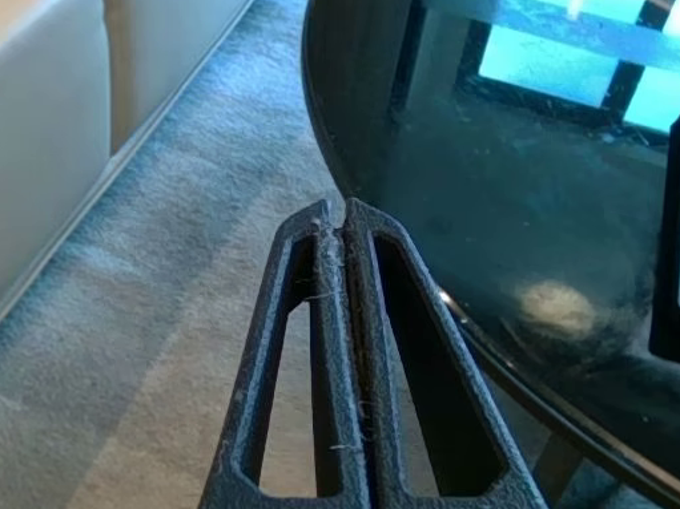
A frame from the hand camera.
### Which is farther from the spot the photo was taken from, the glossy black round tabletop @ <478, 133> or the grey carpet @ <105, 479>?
Farther: the grey carpet

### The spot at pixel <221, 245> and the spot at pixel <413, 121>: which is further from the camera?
The farther one is the spot at pixel <221, 245>.

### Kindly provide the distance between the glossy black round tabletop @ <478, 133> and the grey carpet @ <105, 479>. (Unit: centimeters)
I get 53.0 cm.

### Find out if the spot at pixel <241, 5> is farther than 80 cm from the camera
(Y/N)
Y

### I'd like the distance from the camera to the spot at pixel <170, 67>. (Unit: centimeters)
About 105.4 cm.

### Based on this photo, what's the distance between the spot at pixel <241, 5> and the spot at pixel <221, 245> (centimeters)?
~35.9 cm

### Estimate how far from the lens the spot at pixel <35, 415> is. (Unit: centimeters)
Roughly 92.2 cm.

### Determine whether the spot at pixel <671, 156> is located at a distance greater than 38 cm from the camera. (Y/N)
Y

